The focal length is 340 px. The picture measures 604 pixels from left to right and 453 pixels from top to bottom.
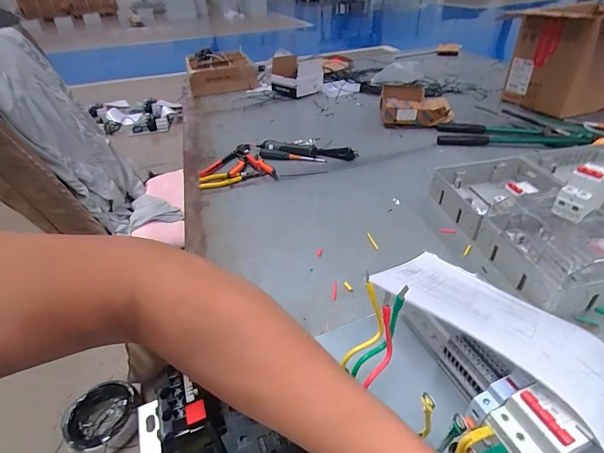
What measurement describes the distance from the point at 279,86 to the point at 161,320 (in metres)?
1.243

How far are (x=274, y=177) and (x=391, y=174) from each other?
0.283 m

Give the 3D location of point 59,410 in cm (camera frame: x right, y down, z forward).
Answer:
(-72.5, 55.3, 102.7)

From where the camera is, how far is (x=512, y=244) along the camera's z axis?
1.742ft

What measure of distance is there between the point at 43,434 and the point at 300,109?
4.155ft

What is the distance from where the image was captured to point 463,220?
65.4 cm

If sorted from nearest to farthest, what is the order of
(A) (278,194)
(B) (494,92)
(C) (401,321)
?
1. (C) (401,321)
2. (A) (278,194)
3. (B) (494,92)

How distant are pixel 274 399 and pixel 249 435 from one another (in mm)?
96

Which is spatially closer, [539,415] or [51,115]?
[539,415]

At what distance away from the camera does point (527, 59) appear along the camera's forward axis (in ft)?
3.531

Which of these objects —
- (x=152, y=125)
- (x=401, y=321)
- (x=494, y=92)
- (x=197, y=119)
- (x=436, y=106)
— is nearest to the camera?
(x=401, y=321)

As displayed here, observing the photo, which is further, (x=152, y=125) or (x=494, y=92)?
(x=152, y=125)

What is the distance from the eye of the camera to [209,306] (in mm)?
229

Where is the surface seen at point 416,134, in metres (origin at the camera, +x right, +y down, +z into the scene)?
(0.334, -0.268, 1.004)

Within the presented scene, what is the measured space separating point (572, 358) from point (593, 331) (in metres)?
0.132

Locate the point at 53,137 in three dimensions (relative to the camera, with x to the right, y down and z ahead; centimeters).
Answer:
(-58.6, -20.9, 80.9)

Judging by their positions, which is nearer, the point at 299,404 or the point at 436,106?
the point at 299,404

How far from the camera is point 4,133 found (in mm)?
635

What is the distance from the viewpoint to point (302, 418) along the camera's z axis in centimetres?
21.8

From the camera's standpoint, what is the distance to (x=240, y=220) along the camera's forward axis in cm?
70.9

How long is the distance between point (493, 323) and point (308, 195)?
44.4 centimetres

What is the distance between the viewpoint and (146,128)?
2.613 m

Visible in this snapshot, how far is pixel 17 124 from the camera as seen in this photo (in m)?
0.735
